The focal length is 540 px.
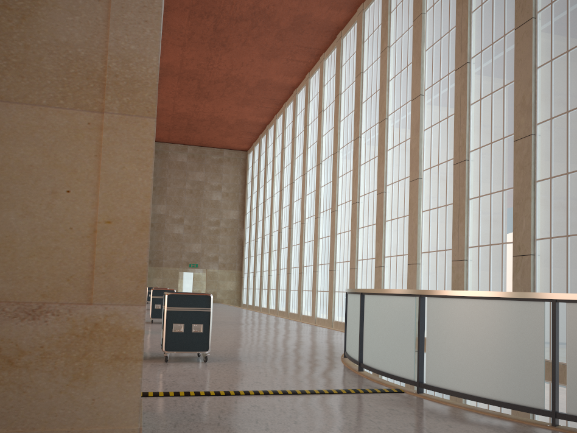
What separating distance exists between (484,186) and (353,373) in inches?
378

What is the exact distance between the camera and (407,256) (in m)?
22.8

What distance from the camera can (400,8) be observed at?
1006 inches

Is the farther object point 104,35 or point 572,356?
point 572,356

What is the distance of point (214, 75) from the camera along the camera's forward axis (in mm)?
40784

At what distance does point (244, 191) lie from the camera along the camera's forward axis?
202 ft

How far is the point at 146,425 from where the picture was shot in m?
6.29

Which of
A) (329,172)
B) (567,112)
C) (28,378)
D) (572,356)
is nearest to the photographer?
(28,378)

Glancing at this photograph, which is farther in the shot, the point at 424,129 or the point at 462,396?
the point at 424,129

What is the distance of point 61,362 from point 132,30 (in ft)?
12.0

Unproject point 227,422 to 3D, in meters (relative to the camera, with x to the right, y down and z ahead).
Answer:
(-0.76, 2.57, 6.57)

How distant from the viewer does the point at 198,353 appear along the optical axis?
12.7 meters

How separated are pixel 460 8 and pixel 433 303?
15021 mm

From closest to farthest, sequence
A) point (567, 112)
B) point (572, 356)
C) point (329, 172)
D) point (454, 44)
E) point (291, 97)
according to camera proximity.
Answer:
point (572, 356) → point (567, 112) → point (454, 44) → point (329, 172) → point (291, 97)

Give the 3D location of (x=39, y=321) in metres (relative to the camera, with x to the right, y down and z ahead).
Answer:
(-2.56, 1.08, 5.50)

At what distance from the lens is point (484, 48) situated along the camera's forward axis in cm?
1873

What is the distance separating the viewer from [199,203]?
197 feet

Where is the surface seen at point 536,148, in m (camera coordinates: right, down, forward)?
(7.17, -1.95, 15.69)

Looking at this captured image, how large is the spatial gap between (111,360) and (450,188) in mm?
16631

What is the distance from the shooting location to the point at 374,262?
2606 centimetres

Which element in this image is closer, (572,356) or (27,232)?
(27,232)

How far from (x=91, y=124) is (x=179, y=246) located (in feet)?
178

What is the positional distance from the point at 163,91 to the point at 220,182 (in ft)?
59.1
